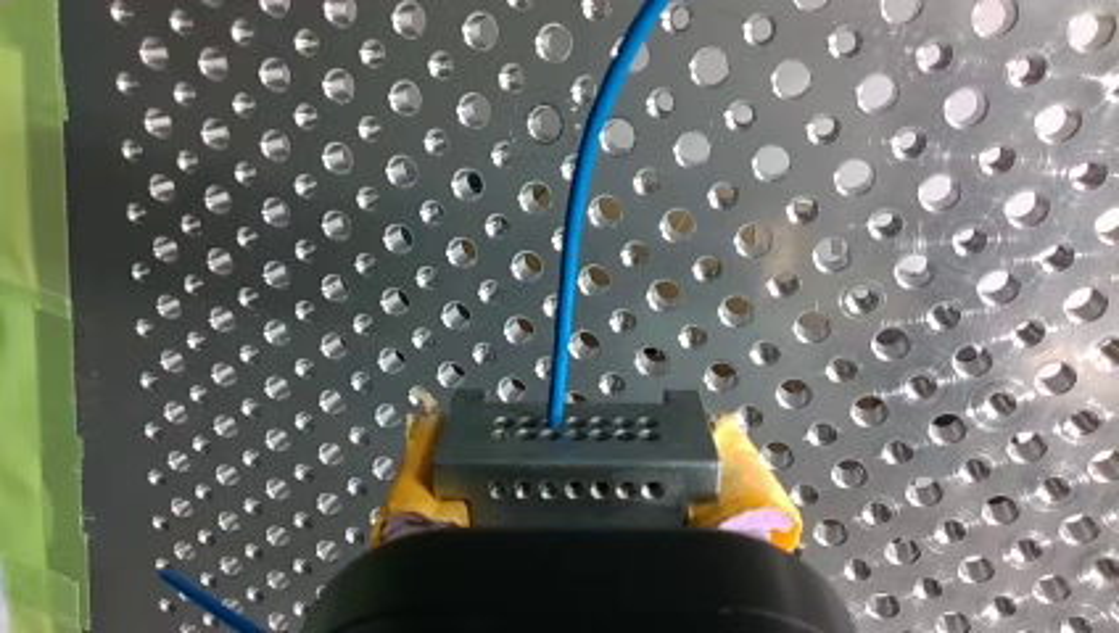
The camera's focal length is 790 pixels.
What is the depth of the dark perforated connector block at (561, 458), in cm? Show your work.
Real span ≈ 4.1 cm
Endpoints: (436, 458), (716, 458)
Span in pixels = 716 - 436 = 280 px
Distance = focal length * real span / span in pixels = 790 * 4.1 / 280 = 11.6 cm
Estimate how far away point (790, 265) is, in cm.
20.9
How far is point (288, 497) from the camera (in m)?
0.281
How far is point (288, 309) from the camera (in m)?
0.253
